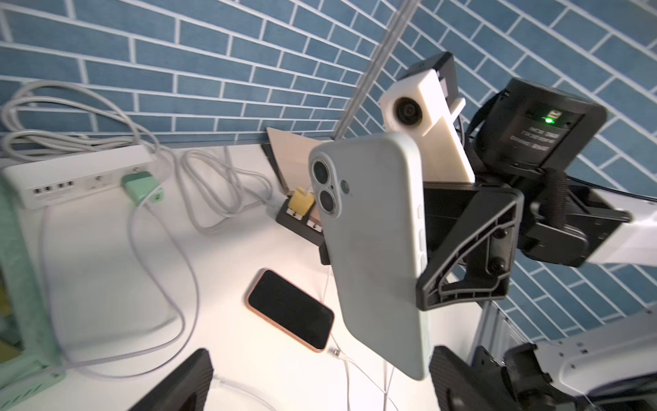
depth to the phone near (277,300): 38 cm
